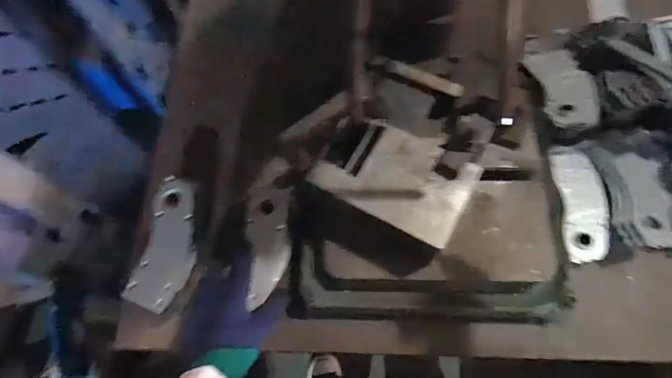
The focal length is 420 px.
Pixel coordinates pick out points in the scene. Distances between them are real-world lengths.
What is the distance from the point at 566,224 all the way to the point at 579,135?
0.429ft

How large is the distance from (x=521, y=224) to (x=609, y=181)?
0.168 metres

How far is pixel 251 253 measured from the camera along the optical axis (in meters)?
0.567

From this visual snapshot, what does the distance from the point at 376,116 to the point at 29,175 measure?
53.0cm

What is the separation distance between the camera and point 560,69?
0.645 m

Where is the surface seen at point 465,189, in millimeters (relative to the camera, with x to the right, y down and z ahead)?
(155, 1, 494)

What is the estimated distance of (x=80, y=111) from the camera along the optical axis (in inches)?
34.63

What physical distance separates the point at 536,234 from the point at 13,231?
0.776 m

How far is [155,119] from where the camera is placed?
99.8 centimetres

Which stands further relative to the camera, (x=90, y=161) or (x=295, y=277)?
(x=90, y=161)

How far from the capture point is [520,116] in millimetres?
600

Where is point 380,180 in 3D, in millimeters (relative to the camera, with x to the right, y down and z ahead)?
(55, -10, 508)

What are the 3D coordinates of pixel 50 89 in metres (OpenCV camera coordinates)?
(-0.543, -0.189, 0.801)

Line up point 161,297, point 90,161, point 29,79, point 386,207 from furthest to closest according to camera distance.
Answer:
point 90,161
point 29,79
point 161,297
point 386,207

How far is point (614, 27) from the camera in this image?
24.35 inches

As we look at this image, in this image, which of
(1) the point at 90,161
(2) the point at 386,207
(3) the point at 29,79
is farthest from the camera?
(1) the point at 90,161

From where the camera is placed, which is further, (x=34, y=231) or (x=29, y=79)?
(x=29, y=79)

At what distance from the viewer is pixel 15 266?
68.5cm

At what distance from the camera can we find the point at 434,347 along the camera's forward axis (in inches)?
23.57

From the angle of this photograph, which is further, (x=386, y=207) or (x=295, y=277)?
(x=295, y=277)

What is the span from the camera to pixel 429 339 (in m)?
0.601

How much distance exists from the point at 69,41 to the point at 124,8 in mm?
117

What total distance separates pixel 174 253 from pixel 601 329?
589 mm
